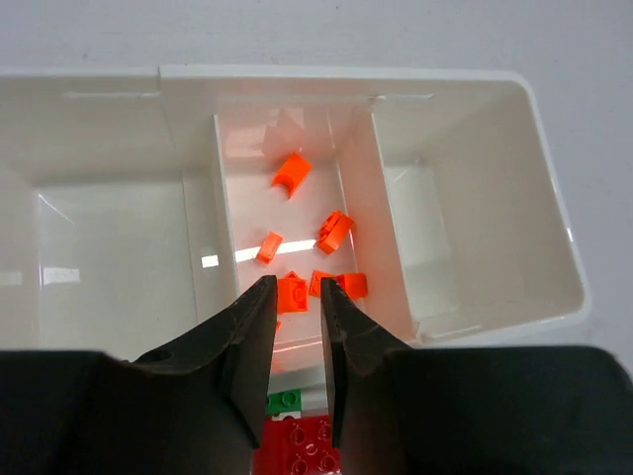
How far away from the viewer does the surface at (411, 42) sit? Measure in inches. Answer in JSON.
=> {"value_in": 13}
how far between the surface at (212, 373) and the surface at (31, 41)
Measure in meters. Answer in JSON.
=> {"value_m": 0.29}
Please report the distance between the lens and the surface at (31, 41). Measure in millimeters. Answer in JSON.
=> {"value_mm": 246}
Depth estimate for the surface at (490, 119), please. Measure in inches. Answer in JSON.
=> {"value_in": 9}
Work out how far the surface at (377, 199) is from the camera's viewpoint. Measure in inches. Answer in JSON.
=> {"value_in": 9}
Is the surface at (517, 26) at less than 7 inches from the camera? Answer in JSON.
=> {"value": false}
